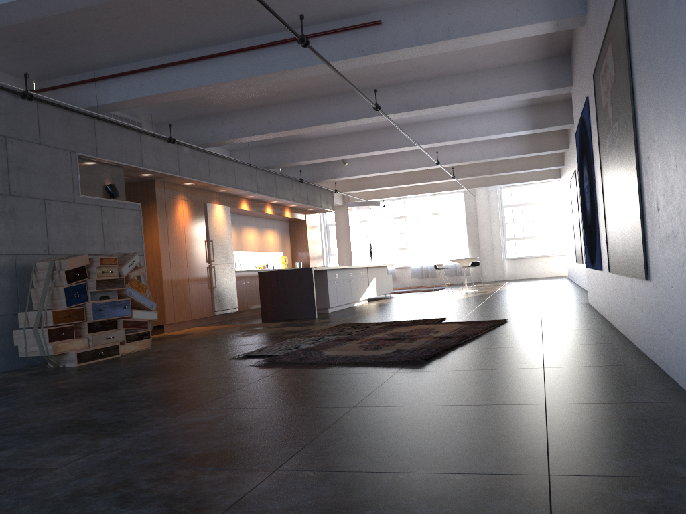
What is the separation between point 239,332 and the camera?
9.43 meters

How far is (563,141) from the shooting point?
1495 cm

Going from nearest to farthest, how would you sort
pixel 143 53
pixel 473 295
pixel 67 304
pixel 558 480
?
pixel 558 480
pixel 67 304
pixel 143 53
pixel 473 295

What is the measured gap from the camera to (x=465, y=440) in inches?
106

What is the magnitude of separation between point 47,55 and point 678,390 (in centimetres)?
823

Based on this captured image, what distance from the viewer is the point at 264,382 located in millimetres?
4638

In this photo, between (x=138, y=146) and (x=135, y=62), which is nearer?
(x=135, y=62)

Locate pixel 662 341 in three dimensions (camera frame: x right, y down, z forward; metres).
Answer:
(1.90, 0.46, 3.83)

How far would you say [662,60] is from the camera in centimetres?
321

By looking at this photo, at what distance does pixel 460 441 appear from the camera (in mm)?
2687

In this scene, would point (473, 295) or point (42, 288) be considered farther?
point (473, 295)

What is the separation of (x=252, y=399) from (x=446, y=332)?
3211mm

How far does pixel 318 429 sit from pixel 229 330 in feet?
23.6

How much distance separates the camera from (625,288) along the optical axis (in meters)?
5.33

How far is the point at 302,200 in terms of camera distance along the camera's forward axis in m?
15.7

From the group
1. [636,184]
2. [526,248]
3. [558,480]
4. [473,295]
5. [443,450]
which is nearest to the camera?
[558,480]

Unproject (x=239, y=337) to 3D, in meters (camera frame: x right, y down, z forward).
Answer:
(-1.85, 0.97, 8.53)

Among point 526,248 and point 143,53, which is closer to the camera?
point 143,53

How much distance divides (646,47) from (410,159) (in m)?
12.6

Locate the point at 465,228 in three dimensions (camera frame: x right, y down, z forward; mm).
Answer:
(3982, -1690, 24194)

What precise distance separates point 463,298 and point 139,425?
1062 centimetres

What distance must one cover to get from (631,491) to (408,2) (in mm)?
6460

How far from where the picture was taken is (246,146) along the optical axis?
14015mm
